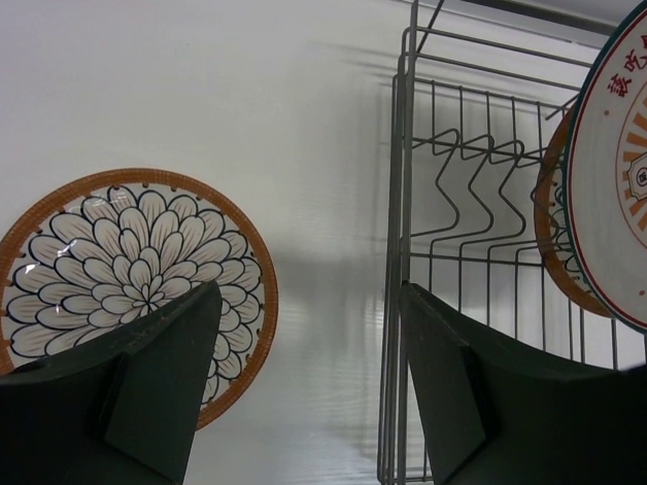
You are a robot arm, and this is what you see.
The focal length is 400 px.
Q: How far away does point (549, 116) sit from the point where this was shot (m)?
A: around 0.439 m
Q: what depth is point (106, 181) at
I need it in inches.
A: around 12.3 in
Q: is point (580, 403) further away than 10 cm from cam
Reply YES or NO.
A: NO
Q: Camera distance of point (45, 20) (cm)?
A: around 33.7 cm
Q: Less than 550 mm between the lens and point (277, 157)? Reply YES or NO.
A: YES
